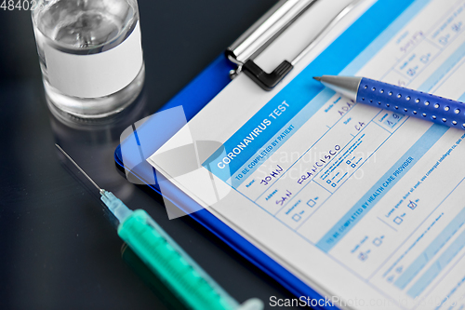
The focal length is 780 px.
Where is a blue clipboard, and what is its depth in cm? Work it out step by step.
Pixel: (185, 202)
Opposite edges: (172, 100), (319, 308)
Size in pixels = √((319 − 172)² + (308 − 100)²) = 255 px
Actual size ≈ 10.9 cm
Distance from the camera = focal length × actual size ÷ size in pixels = 780 × 10.9 ÷ 255 = 33.3 cm
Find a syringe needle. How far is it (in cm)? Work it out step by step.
Pixel: (79, 168)
Opposite edges: (55, 143), (102, 191)
Size in pixels = √((102 − 55)² + (191 − 143)²) = 67 px
Actual size ≈ 2.9 cm
Distance from the camera = focal length × actual size ÷ size in pixels = 780 × 2.9 ÷ 67 = 33.8 cm
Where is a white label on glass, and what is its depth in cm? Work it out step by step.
Pixel: (96, 69)
Opposite edges: (48, 78), (142, 59)
Size in pixels = √((142 − 48)² + (78 − 59)²) = 96 px
Actual size ≈ 4.0 cm
Distance from the camera = focal length × actual size ÷ size in pixels = 780 × 4.0 ÷ 96 = 32.5 cm
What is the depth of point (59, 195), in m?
0.33
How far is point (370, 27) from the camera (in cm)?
36.6
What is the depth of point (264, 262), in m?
0.31
